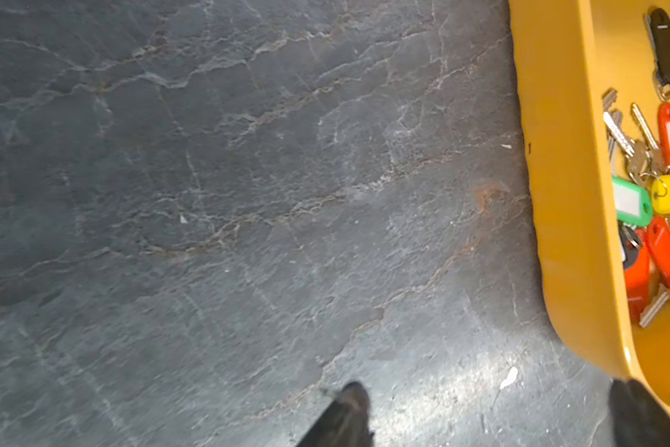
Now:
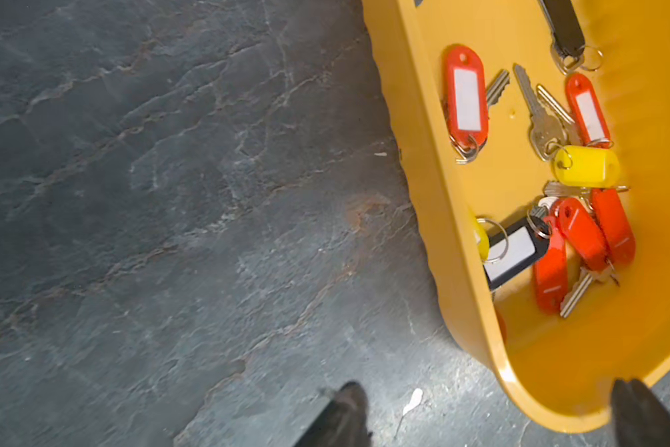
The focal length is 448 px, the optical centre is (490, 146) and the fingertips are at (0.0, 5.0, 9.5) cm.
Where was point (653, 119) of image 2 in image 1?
out of view
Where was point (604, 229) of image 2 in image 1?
out of view
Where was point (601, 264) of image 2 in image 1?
out of view
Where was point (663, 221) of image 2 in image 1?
out of view
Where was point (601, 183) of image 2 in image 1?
out of view
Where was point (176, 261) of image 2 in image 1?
[343, 209]
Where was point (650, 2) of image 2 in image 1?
out of view
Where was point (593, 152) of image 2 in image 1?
out of view
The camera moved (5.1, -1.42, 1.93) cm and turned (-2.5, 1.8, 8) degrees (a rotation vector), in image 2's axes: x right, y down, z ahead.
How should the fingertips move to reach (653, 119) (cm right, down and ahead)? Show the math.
Same point in image 1: out of view, so can't triangulate
Estimated depth ≈ 26.1 cm
Right of the camera ≈ 9.5 cm
Down from the camera ≈ -1.4 cm
Offset = (right, down, depth) - fingertips = (9.5, -1.4, 26.1) - (0.0, 5.0, 9.5) = (9.5, -6.4, 16.6) cm
Between the fingers? no
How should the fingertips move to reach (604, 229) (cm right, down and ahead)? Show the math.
Same point in image 1: out of view, so can't triangulate
Estimated depth ≈ 26.5 cm
Right of the camera ≈ 6.7 cm
Down from the camera ≈ 4.6 cm
Offset = (right, down, depth) - fingertips = (6.7, 4.6, 26.5) - (0.0, 5.0, 9.5) = (6.7, -0.4, 17.0) cm
Between the fingers? no
